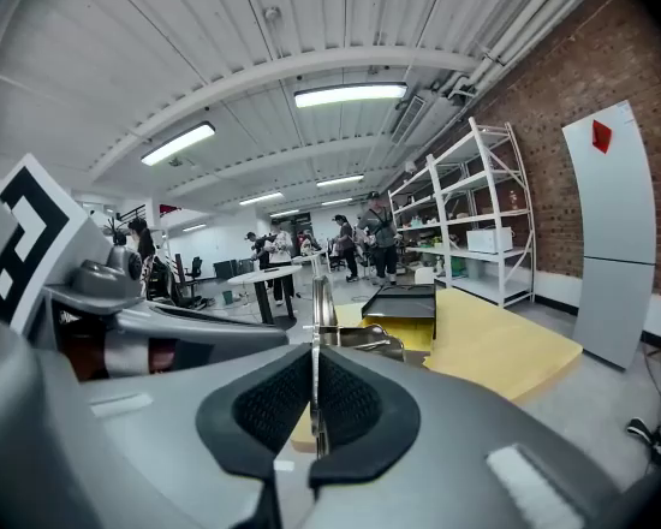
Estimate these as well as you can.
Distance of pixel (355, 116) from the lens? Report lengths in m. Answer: That's 7.758 meters.
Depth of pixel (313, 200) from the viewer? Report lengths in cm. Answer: 1568.5 centimeters.
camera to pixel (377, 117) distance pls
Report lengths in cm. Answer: The camera is 802.7 centimeters from pixel (377, 117).
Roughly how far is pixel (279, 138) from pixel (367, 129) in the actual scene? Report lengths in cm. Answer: Close to 513.1 centimeters.
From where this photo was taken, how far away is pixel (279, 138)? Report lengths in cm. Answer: Its depth is about 852.9 centimeters.
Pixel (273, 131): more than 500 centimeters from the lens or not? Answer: Yes.
